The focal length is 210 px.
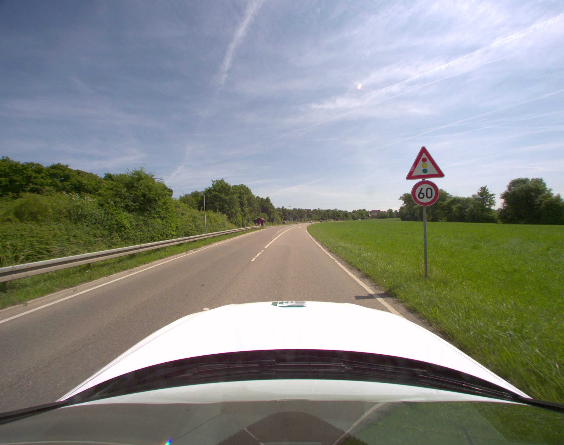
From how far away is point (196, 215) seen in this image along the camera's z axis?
80.2 ft

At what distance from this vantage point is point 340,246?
11.4 metres

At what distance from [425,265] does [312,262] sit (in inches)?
139

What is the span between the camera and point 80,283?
5.49 m

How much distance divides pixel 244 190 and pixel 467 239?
167ft

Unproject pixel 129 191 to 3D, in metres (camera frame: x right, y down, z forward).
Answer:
(-10.86, -2.06, 14.67)

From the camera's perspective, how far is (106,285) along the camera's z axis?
563 cm

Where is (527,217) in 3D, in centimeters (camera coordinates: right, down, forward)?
(6942, -100, 6062)

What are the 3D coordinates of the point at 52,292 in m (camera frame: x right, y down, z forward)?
(-5.35, 1.62, 4.84)

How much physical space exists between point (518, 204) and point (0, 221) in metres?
94.3

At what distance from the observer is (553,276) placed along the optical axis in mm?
4842

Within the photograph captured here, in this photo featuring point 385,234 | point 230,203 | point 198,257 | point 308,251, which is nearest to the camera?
point 198,257

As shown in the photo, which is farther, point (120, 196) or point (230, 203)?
point (230, 203)

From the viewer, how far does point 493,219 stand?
75096 mm

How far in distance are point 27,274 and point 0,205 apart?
8.46m

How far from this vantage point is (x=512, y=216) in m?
66.4

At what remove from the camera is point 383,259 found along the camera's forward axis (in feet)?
24.1

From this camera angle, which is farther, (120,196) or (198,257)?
(120,196)

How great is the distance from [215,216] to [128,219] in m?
16.4

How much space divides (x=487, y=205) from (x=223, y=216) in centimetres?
9564

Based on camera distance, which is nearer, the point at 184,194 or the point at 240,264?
the point at 240,264

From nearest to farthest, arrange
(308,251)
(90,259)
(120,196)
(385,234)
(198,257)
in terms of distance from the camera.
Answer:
(90,259) < (198,257) < (308,251) < (120,196) < (385,234)

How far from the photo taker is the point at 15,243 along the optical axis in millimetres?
8084
